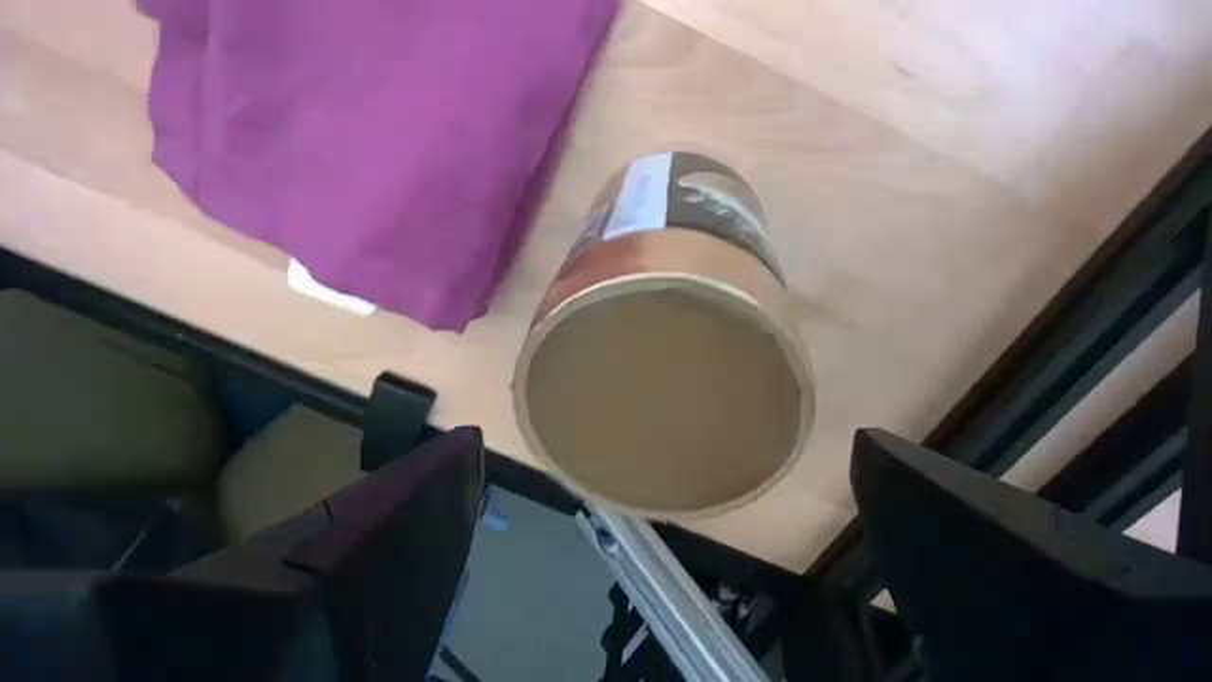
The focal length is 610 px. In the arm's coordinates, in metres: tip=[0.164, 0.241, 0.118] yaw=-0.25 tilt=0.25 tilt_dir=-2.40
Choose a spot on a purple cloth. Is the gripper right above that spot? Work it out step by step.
Purple cloth: pixel (360, 116)
Spot straight below the gripper: (672, 407)
Gap right in the picture ≈ -0.096 m
Gap up in the picture ≈ 0.035 m
Picture right, in the arm's axes = (cos(yaw), sin(yaw)) = (cos(-0.25), sin(-0.25)) = (0.969, -0.247)
Picture up, in the arm's axes = (-sin(yaw), cos(yaw)) = (0.247, 0.969)
Move = gap right × picture right + gap up × picture up = -0.096 × (0.969, -0.247) + 0.035 × (0.247, 0.969) = (-0.084, 0.058) m
Goal = tip + move = (0.164, 0.241) + (-0.084, 0.058) = (0.080, 0.299) m
Distance to move = √((-0.084)² + 0.058²) = 0.102 m
Lined up (within 0.02 m)? 0.102 ≥ 0.02, so no
